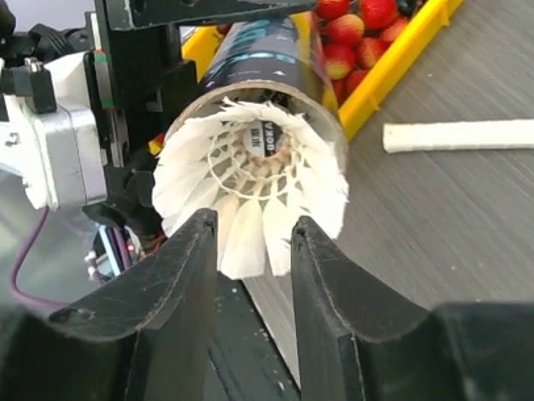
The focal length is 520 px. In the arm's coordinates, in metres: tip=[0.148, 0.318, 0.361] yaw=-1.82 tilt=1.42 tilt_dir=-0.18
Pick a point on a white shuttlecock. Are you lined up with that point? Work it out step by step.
White shuttlecock: at (251, 161)
Where the gripper would land if it went straight down: (426, 382)
Error right in the picture: about -0.014 m
Error up in the picture: about 0.041 m
Picture right, in the arm's axes = (cos(yaw), sin(yaw)) = (cos(-1.82), sin(-1.82)) = (-0.247, -0.969)
Picture up, in the arm's axes = (-sin(yaw), cos(yaw)) = (0.969, -0.247)
Move = error right * picture right + error up * picture up = -0.014 * (-0.247, -0.969) + 0.041 * (0.969, -0.247) = (0.043, 0.003) m
Goal = tip + move = (0.148, 0.318) + (0.043, 0.003) = (0.191, 0.321) m
Distance to move = sqrt(0.043^2 + 0.003^2) = 0.043 m
Lined up (within 0.02 m)? 0.043 >= 0.02, so no
